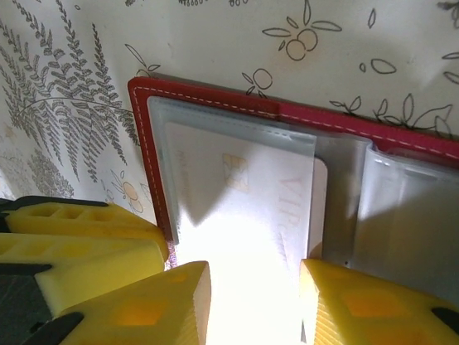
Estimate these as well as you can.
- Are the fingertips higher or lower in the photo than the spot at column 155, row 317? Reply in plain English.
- The fingertips are higher in the photo.
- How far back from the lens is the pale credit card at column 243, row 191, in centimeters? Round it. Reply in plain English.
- Looking through the camera, the pale credit card at column 243, row 191 is about 10cm away.
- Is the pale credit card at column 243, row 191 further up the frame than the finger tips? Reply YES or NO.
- YES.
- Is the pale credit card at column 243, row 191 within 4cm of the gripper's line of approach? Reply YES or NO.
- YES
